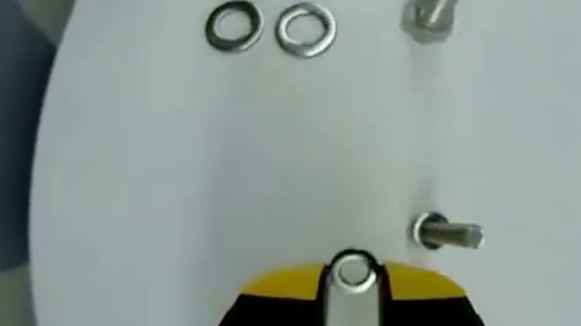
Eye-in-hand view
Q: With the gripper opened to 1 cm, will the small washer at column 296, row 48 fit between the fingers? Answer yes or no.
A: No
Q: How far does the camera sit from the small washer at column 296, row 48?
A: About 18.6 cm from the camera.
